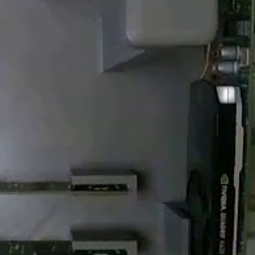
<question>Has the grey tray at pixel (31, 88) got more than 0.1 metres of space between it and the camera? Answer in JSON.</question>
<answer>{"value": true}</answer>
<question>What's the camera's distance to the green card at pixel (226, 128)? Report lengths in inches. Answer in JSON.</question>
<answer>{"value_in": 9.4}</answer>
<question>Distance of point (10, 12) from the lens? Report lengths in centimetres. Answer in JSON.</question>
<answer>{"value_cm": 29.2}</answer>
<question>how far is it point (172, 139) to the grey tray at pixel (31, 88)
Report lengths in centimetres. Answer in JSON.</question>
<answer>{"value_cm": 8.6}</answer>
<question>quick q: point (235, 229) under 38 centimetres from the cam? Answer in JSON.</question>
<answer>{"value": true}</answer>
